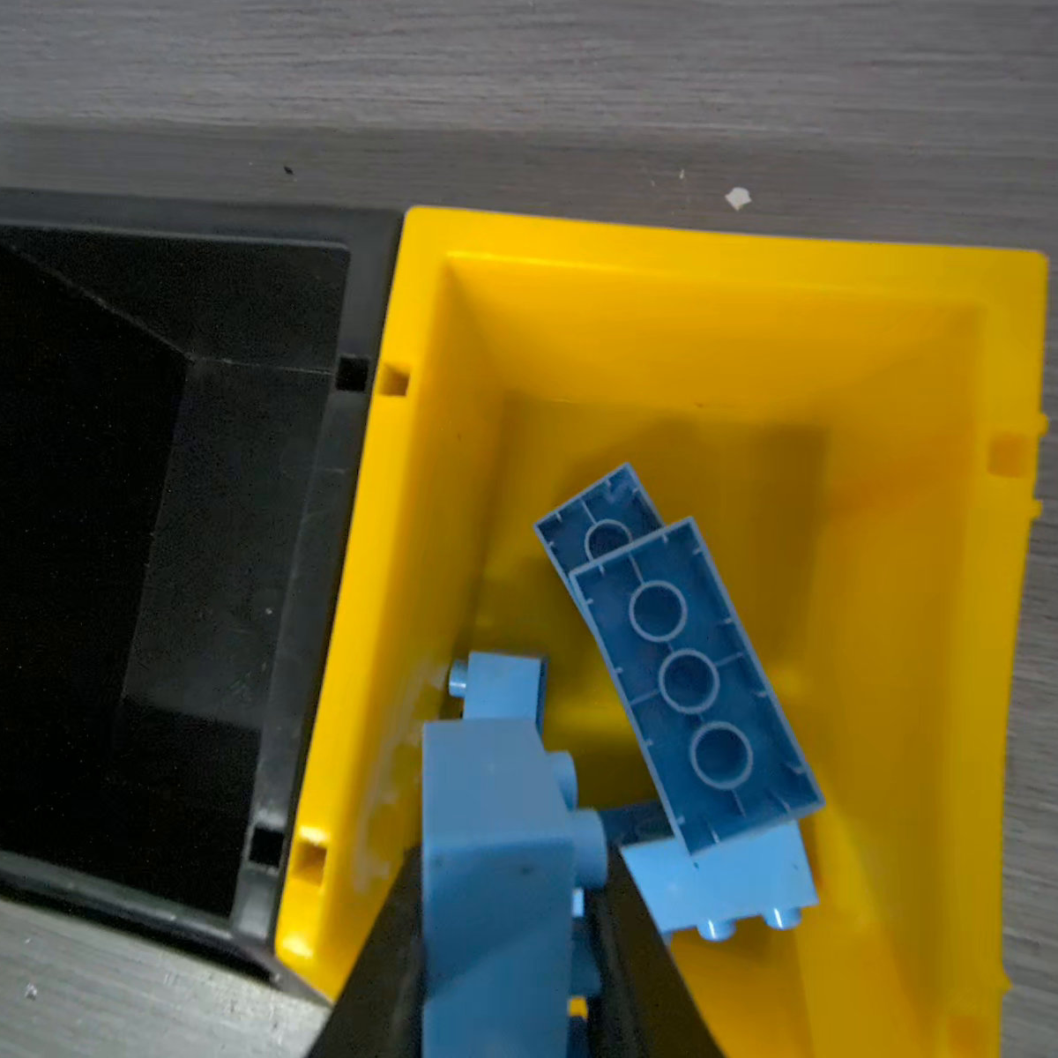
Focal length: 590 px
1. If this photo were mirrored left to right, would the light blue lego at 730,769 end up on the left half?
yes
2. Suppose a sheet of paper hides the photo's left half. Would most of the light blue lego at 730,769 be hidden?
no
